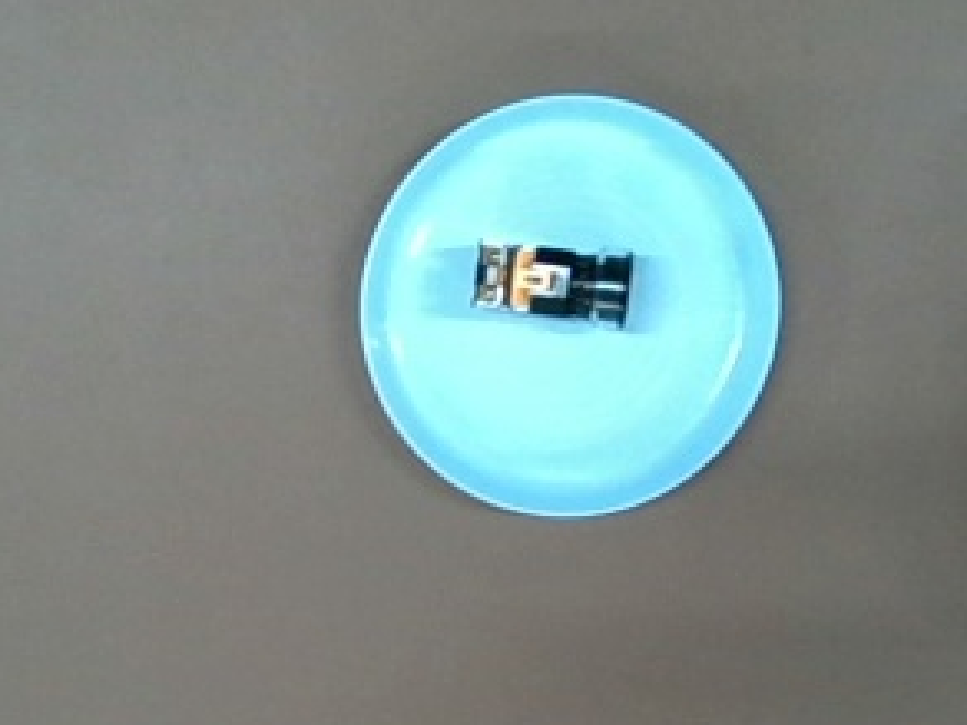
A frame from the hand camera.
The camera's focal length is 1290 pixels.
The blue plate near [544, 415] sits 23 inches from the camera.
The blue plate near [544, 415] is approximately 7 inches in width.
